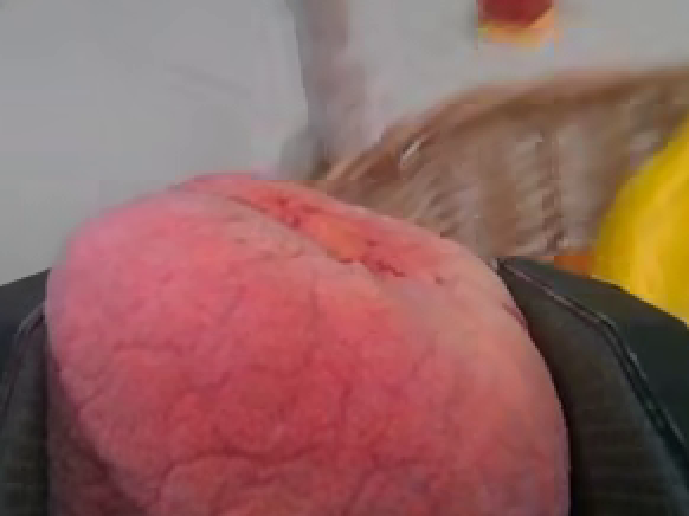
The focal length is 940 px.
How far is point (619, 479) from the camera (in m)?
0.07
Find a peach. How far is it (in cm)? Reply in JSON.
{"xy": [306, 420], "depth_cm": 7.0}
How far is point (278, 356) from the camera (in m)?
0.07
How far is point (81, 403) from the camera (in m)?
0.07
